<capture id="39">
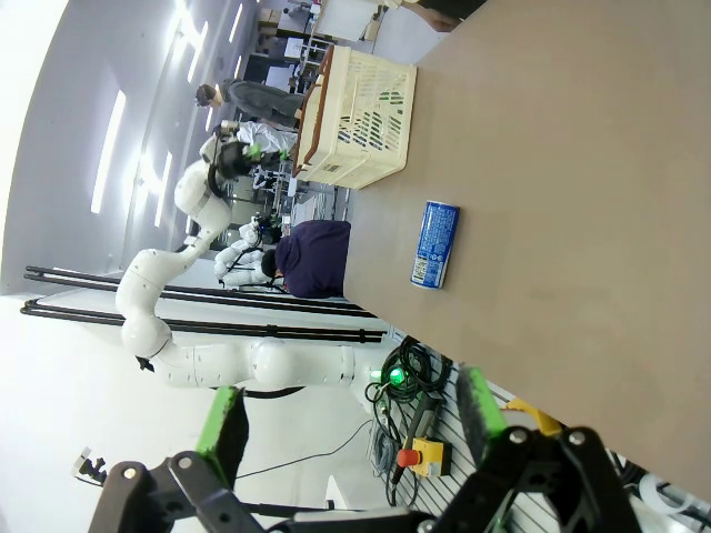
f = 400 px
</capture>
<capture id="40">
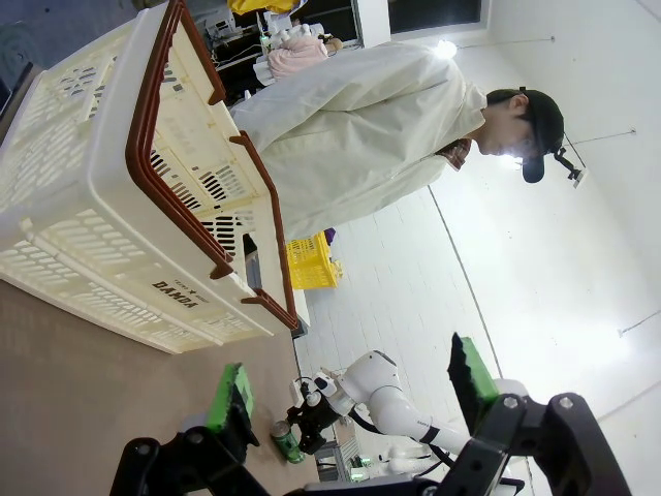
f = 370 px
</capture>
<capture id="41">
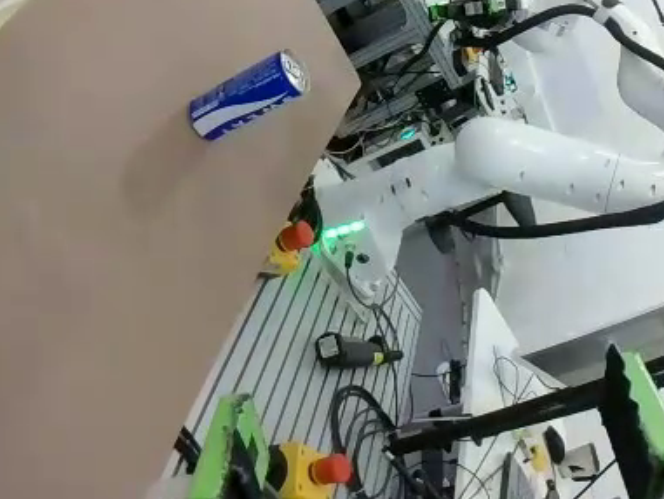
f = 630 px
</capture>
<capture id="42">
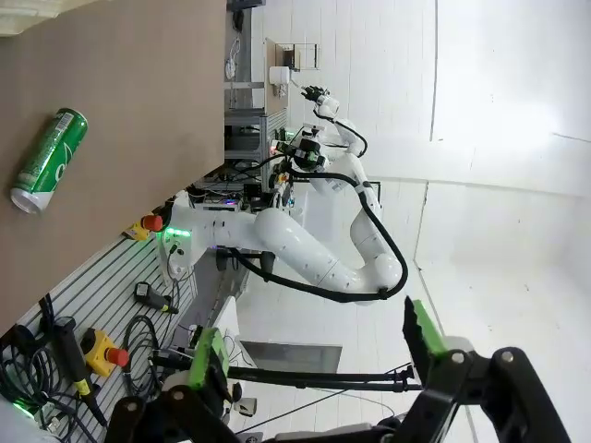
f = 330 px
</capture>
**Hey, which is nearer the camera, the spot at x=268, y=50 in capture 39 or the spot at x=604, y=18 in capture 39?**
the spot at x=604, y=18 in capture 39

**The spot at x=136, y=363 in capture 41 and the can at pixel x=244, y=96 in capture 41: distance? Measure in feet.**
1.0 ft

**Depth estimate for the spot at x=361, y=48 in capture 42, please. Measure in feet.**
12.6 ft

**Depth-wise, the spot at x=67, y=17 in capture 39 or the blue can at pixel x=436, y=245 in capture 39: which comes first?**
the blue can at pixel x=436, y=245 in capture 39

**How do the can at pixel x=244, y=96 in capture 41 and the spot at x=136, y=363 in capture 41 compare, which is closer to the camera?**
the spot at x=136, y=363 in capture 41

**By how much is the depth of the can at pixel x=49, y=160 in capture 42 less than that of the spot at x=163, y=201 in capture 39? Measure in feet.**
11.3 ft

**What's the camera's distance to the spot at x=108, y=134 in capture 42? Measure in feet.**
1.6 ft

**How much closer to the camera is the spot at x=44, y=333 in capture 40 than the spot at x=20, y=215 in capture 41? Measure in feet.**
0.5 ft

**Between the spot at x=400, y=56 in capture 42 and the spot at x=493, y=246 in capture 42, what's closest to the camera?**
the spot at x=400, y=56 in capture 42

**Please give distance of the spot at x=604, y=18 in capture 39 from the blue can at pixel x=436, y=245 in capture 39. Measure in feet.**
1.3 ft

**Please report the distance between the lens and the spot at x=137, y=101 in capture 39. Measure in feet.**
9.2 ft

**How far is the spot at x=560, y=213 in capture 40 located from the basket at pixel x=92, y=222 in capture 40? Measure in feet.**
18.5 ft

